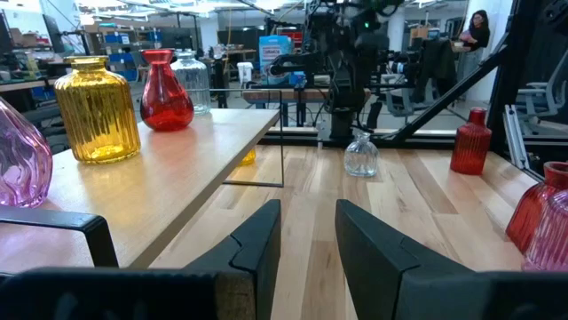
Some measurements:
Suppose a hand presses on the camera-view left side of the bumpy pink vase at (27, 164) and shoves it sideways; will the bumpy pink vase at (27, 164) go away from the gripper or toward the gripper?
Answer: toward the gripper
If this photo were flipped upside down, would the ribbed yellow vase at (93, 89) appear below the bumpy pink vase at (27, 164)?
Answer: yes
